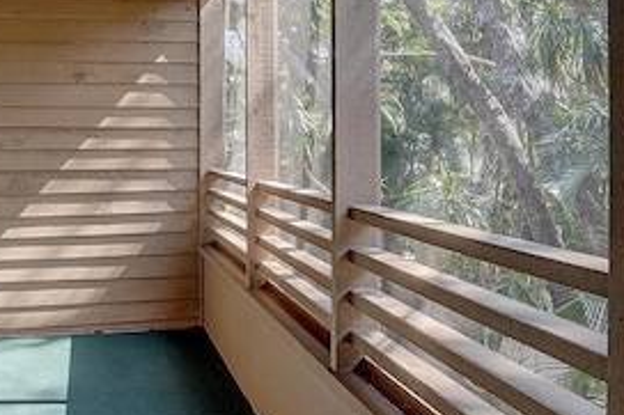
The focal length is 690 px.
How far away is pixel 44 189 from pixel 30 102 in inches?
22.2

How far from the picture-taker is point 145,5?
4309 millimetres

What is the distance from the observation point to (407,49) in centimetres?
407

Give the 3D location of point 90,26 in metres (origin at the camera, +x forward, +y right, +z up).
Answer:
(4.21, -1.42, 1.16)

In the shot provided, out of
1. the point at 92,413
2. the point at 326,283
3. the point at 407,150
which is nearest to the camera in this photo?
the point at 326,283

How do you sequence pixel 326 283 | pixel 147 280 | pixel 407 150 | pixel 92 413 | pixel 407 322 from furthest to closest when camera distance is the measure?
pixel 147 280, pixel 407 150, pixel 92 413, pixel 326 283, pixel 407 322

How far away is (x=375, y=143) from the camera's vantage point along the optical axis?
2.26 metres

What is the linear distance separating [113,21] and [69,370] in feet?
7.04

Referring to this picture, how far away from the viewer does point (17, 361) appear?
384 centimetres

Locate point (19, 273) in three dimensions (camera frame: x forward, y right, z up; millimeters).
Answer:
(4240, -1864, -422)

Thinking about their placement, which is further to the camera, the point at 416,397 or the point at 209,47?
the point at 209,47

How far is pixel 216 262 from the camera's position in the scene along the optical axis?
13.6 feet

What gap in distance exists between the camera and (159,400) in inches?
133

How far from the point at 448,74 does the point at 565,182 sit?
55.4 inches

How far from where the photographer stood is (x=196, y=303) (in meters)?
4.61

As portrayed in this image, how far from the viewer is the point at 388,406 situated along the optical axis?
198cm

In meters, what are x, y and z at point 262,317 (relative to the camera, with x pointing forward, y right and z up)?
(3.14, -0.23, -0.48)

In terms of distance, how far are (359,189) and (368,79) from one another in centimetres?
35

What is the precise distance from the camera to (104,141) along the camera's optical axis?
4315mm

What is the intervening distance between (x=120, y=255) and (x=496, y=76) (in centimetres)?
258

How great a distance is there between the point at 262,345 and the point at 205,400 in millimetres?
501

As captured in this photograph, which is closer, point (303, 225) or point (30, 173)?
point (303, 225)

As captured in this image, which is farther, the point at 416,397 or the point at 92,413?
the point at 92,413
